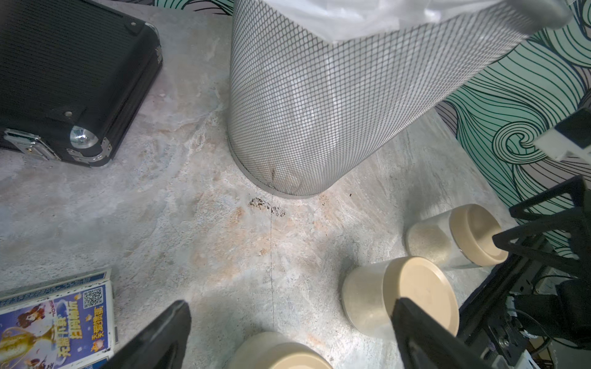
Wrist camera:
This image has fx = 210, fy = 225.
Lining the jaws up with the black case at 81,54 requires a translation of 0.246 meters left and 0.110 meters up.
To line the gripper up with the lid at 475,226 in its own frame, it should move 0.265 meters right and 0.092 meters down.
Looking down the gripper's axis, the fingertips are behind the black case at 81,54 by 0.220 meters.
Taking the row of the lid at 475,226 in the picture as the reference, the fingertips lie below it.
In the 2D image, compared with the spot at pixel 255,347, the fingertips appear higher.
